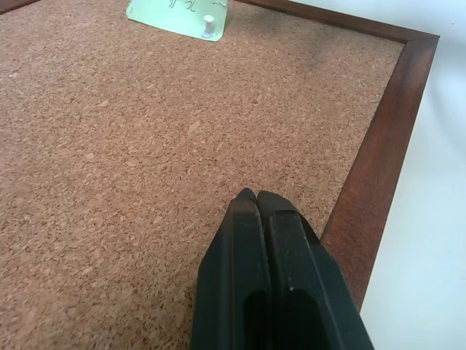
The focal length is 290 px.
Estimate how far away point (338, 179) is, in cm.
11.5
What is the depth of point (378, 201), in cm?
10.7
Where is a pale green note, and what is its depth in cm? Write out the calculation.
Location: (177, 16)
Edge pixels: (136, 20), (224, 20)
Size in pixels = 224 - 136 = 88 px
True size: about 6.2 cm
Depth = focal length * true size / size in pixels = 290 * 6.2 / 88 = 20.4 cm
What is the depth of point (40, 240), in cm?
9.5
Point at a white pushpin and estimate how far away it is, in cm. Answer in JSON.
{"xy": [207, 33], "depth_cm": 18.9}
